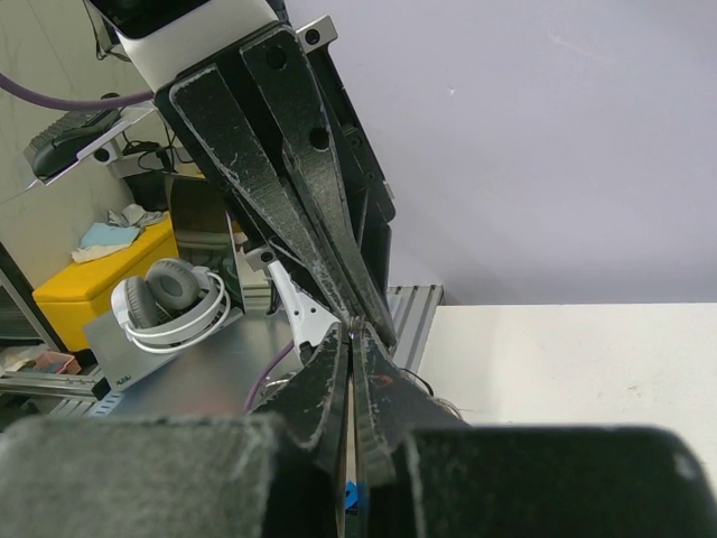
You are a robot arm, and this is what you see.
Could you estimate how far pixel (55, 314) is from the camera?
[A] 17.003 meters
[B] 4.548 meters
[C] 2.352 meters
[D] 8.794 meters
[C] 2.352 meters
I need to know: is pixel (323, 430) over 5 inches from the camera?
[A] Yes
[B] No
[B] No
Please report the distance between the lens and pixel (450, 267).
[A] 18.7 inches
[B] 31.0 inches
[B] 31.0 inches
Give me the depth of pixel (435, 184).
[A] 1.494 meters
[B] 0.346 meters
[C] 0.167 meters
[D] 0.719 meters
[D] 0.719 meters
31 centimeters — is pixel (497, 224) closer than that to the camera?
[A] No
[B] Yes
[A] No
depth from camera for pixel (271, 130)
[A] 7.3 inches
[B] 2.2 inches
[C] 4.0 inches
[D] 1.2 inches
[A] 7.3 inches
